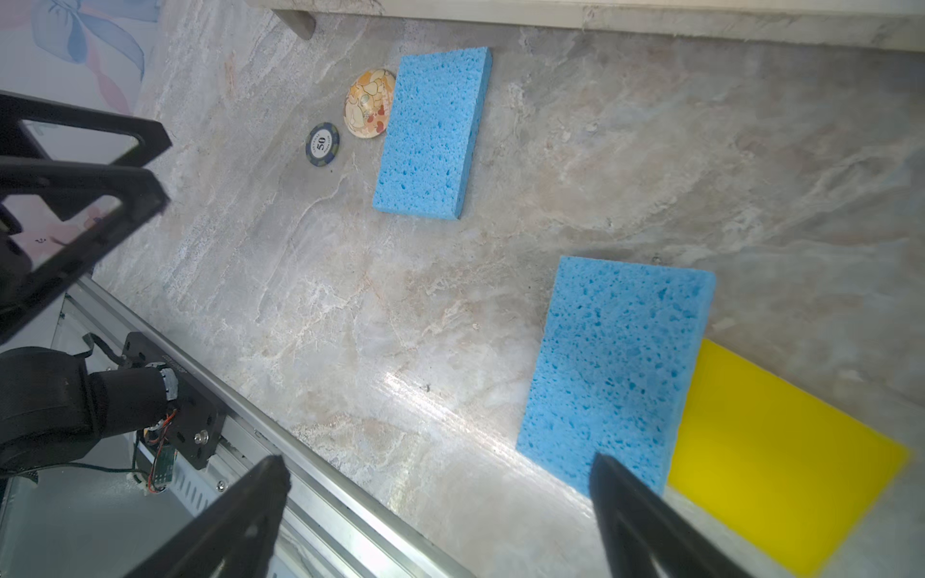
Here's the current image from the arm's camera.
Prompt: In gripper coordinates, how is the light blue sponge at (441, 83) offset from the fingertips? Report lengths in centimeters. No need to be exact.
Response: Looks like 1 centimetre right, 11 centimetres up and 23 centimetres forward.

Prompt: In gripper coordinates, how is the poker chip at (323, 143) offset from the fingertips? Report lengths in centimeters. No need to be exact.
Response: Looks like 11 centimetres left, 6 centimetres up and 28 centimetres forward.

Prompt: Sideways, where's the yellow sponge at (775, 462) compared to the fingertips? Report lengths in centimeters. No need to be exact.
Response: Around 16 centimetres right.

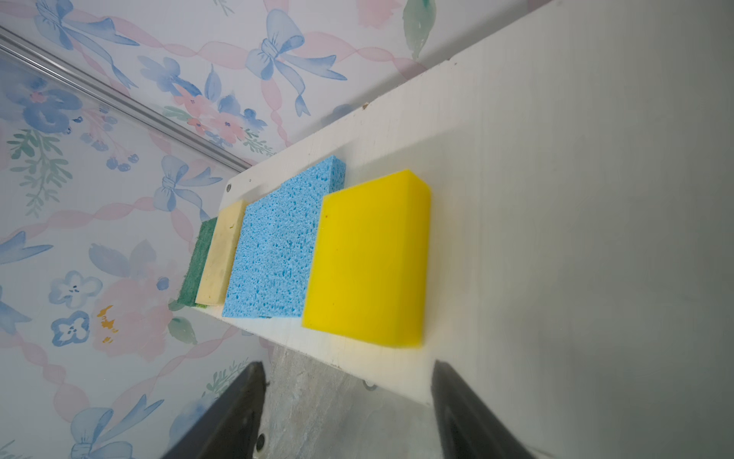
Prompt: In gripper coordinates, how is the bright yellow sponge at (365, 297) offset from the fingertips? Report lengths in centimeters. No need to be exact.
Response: Looks like 1 centimetre right, 0 centimetres up and 4 centimetres forward.

